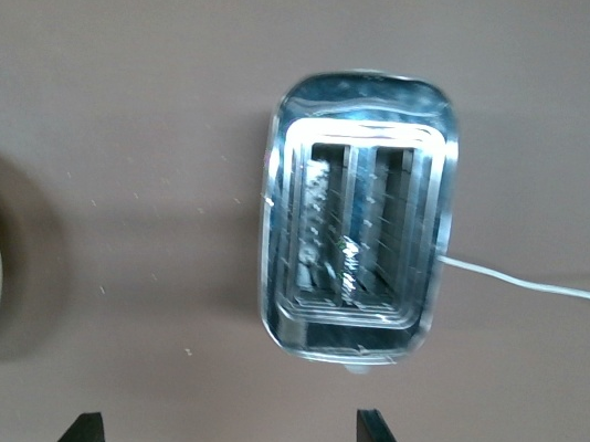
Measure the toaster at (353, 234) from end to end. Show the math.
Physical span ≈ 24.7 cm
Endpoints: (340, 363), (370, 71)
Span in pixels = √((370 - 340)² + (363 - 71)²) = 294 px
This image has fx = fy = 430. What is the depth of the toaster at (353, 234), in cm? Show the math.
Depth = focal length × physical span / span in pixels = 430 × 24.7 / 294 = 36.1 cm
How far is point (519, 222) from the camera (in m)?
0.525
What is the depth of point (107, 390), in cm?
61.0
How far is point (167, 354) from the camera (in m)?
0.592
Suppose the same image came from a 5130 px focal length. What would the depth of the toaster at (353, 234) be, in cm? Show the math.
Depth = focal length × physical span / span in pixels = 5130 × 24.7 / 294 = 431.0 cm
